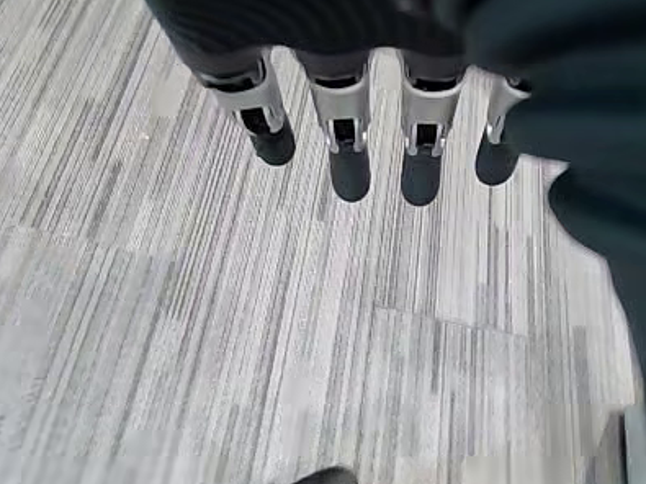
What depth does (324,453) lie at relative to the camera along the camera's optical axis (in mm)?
639

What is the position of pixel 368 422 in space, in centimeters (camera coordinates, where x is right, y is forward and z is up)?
(6.0, 66.1, -23.6)

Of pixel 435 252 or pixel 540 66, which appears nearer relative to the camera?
pixel 540 66

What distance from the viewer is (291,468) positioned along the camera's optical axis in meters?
0.63

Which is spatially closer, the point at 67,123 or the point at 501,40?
the point at 501,40

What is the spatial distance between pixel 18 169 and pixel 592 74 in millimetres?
742

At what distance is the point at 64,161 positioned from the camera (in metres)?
0.70

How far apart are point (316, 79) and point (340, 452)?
1.927 ft

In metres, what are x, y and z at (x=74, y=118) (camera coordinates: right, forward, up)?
(-0.314, 0.721, 0.159)

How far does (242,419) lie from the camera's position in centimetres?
63.5

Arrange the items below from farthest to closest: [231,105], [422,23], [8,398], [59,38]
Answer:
[59,38], [8,398], [231,105], [422,23]

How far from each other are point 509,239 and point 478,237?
0.06 metres

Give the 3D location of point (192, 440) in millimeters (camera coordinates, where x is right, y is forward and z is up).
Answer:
(-148, 619, -230)

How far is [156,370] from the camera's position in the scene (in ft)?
2.08

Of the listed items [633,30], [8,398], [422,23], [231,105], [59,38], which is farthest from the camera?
[59,38]

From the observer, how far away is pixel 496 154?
0.618ft

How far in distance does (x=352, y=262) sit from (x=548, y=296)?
32.8 cm

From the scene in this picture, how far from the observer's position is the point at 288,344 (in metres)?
0.67

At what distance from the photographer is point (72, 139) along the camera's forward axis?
710 millimetres

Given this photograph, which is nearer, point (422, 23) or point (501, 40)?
point (501, 40)

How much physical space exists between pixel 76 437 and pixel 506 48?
0.65 metres

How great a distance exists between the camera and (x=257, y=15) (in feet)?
0.29

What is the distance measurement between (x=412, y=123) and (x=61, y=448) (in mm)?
590
